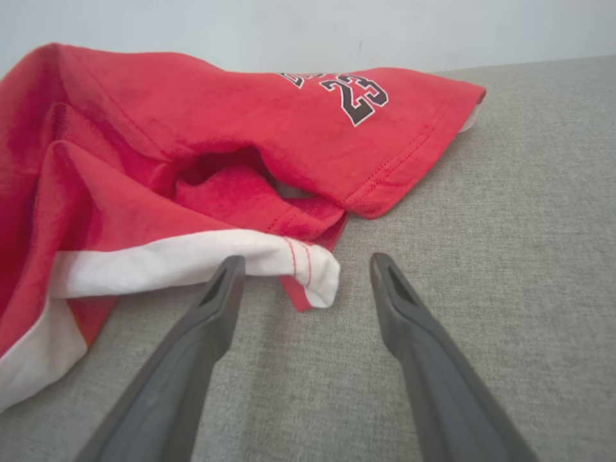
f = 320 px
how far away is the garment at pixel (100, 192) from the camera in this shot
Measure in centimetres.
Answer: around 13.8 cm
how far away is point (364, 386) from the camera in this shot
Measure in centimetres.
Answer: around 10.8 cm
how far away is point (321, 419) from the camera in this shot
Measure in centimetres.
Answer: around 10.4 cm
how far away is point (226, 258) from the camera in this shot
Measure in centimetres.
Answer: around 10.8 cm
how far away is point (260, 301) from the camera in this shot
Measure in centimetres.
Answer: around 14.5 cm
